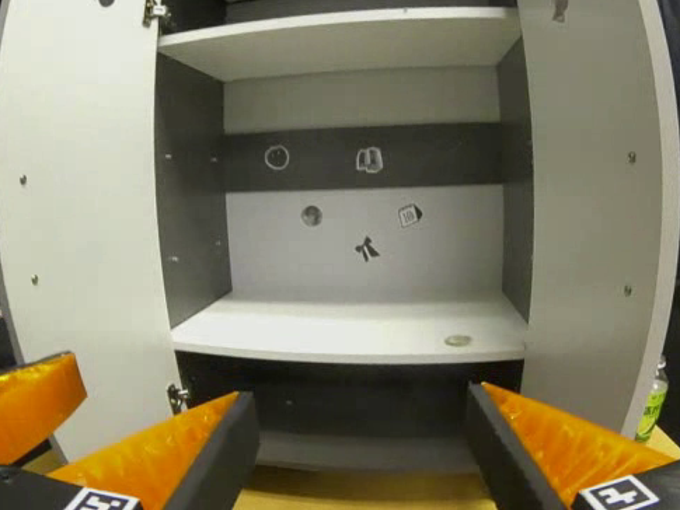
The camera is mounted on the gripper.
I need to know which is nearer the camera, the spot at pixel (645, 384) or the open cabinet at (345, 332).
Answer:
The spot at pixel (645, 384).
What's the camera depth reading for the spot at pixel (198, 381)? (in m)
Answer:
Around 0.650 meters.
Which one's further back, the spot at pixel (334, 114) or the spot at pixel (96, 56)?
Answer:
The spot at pixel (334, 114).
